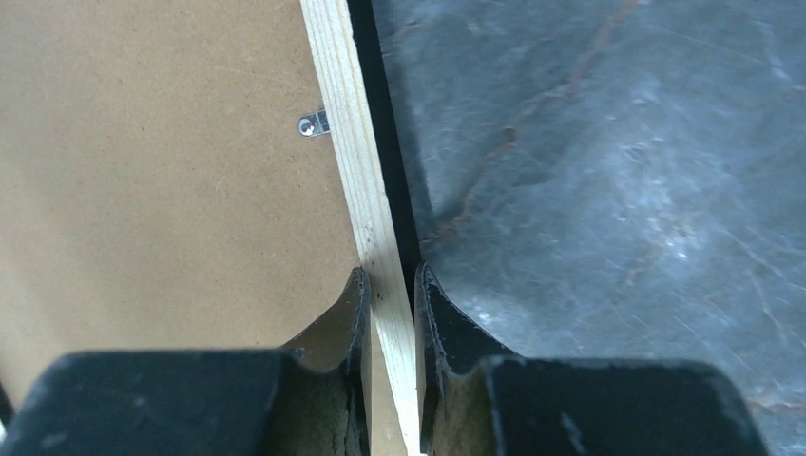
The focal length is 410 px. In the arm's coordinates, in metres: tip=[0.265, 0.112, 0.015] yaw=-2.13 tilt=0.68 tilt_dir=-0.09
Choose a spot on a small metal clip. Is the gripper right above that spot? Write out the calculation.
Small metal clip: at (312, 125)
Spot straight below the gripper: (405, 265)
Error right in the image ~ -0.036 m
Error up in the image ~ 0.052 m
Image right, in the arm's axes = (cos(yaw), sin(yaw)) = (cos(-2.13), sin(-2.13)) = (-0.531, -0.848)
Image up, in the arm's axes = (-sin(yaw), cos(yaw)) = (0.848, -0.531)
Move = error right * image right + error up * image up = -0.036 * (-0.531, -0.848) + 0.052 * (0.848, -0.531) = (0.063, 0.003) m
Goal = tip + move = (0.265, 0.112) + (0.063, 0.003) = (0.328, 0.115) m
Length of the move = sqrt(0.063**2 + 0.003**2) = 0.063 m
Lined up (within 0.02 m)? 0.063 >= 0.02, so no
